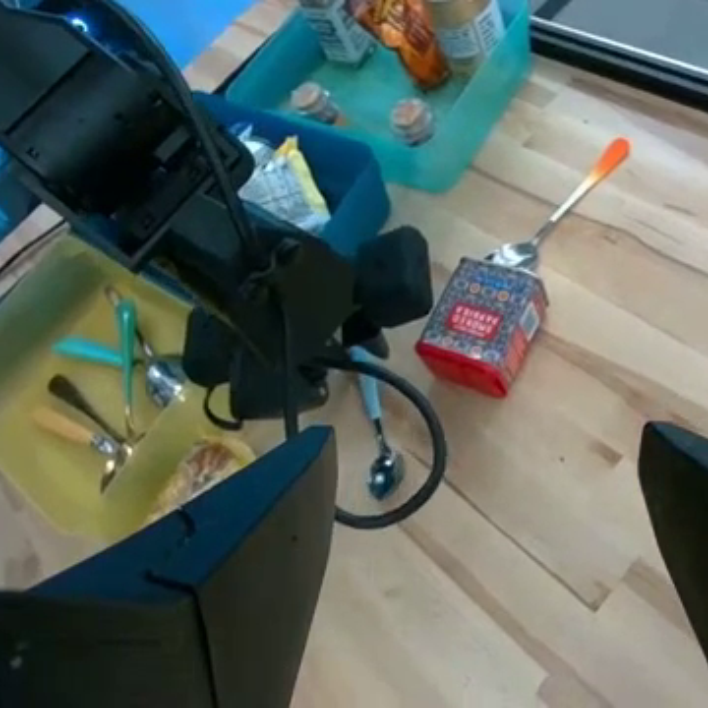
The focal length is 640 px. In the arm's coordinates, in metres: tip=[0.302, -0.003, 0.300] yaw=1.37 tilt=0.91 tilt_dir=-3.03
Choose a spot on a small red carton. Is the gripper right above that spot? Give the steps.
Small red carton: at (480, 327)
Going straight down, the gripper lands at: (660, 622)
Offset right in the image ≈ -0.087 m
Offset up in the image ≈ 0.185 m
Image right, in the arm's axes = (cos(yaw), sin(yaw)) = (cos(1.37), sin(1.37)) = (0.199, 0.980)
Image up, in the arm's axes = (-sin(yaw), cos(yaw)) = (-0.980, 0.199)
Move = offset right * image right + offset up * image up = -0.087 * (0.199, 0.980) + 0.185 * (-0.980, 0.199) = (-0.199, -0.048) m
Goal = tip + move = (0.302, -0.003) + (-0.199, -0.048) = (0.103, -0.051) m
Distance to move = sqrt((-0.199)^2 + (-0.048)^2) = 0.205 m
Lined up (within 0.02 m)? 0.205 >= 0.02, so no
